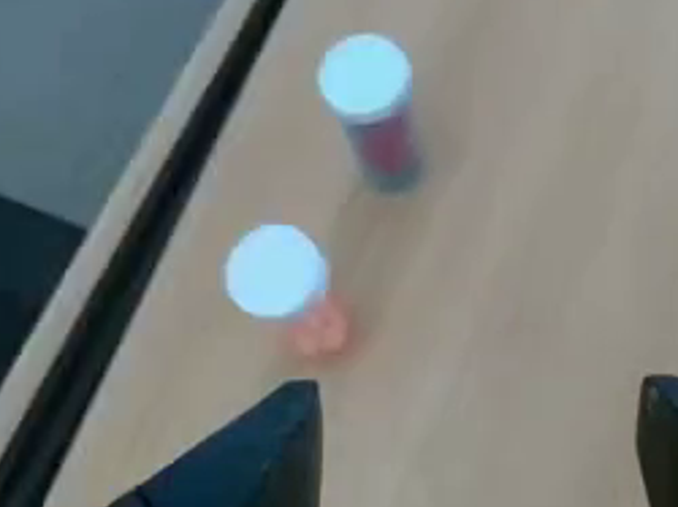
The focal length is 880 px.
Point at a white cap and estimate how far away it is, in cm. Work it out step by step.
Pixel: (364, 71)
Opposite edges: (318, 79), (410, 79)
Span in the image = 410 - 318 = 92 px
Physical span ≈ 2.8 cm
Depth = focal length * physical span / span in the image = 880 * 2.8 / 92 = 26.8 cm
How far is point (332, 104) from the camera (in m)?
0.260
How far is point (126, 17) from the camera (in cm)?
143.2
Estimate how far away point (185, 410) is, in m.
0.293
